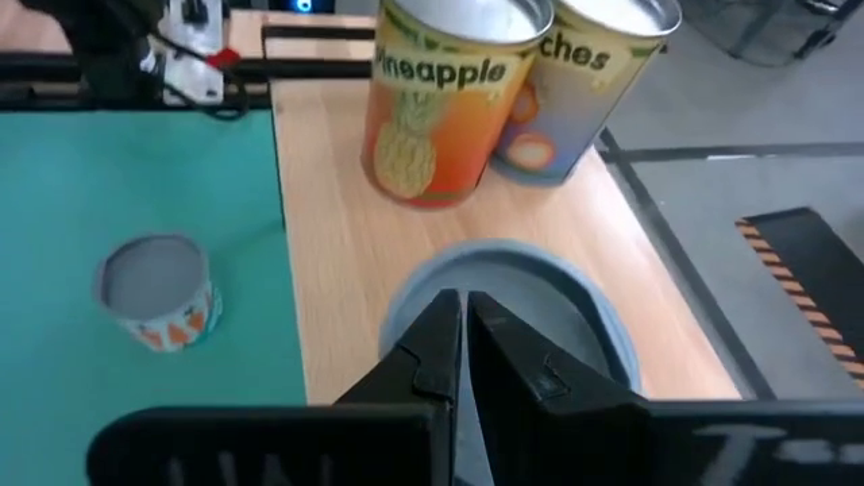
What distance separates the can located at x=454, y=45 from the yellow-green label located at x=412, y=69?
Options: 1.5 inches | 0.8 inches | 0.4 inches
0.8 inches
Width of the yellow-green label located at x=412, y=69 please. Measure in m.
0.014 metres.
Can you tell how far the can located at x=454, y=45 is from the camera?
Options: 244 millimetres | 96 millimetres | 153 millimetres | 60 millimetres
153 millimetres
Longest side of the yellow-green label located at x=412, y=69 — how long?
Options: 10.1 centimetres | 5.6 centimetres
5.6 centimetres
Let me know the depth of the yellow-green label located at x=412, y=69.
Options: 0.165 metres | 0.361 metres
0.165 metres
